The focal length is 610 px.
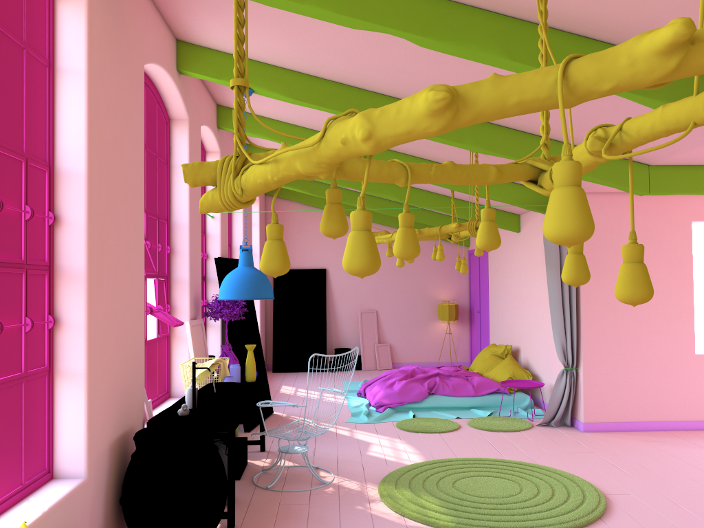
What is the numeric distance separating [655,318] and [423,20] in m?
5.45

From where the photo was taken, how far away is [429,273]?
13478 millimetres

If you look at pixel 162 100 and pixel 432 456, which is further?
pixel 432 456

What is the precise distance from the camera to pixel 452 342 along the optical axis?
13.5m

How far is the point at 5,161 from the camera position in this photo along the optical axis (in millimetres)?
3081

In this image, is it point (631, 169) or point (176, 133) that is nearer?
point (631, 169)

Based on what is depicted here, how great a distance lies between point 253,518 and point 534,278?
5927 millimetres

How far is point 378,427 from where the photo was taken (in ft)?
25.6

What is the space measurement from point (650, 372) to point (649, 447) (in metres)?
1.11

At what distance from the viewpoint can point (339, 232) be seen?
2.11m

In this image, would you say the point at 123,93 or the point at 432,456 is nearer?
the point at 123,93

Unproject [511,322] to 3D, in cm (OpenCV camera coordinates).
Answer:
(271, 88, 1039)

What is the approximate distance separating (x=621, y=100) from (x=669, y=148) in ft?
3.51

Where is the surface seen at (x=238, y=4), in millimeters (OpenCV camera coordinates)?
(-401, -945, 2162)

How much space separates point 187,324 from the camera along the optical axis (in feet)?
19.7

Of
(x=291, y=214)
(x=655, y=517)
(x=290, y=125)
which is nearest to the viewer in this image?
(x=655, y=517)

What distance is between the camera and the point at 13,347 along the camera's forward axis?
123 inches

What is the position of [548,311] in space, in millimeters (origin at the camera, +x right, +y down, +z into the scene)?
(2772, 566, 8609)

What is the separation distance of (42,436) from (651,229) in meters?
6.96

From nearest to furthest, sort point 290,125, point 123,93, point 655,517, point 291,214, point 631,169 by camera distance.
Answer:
point 631,169
point 123,93
point 655,517
point 290,125
point 291,214

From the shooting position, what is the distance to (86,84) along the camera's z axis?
360 cm

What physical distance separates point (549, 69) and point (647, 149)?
0.40m

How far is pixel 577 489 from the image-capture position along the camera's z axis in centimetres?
519
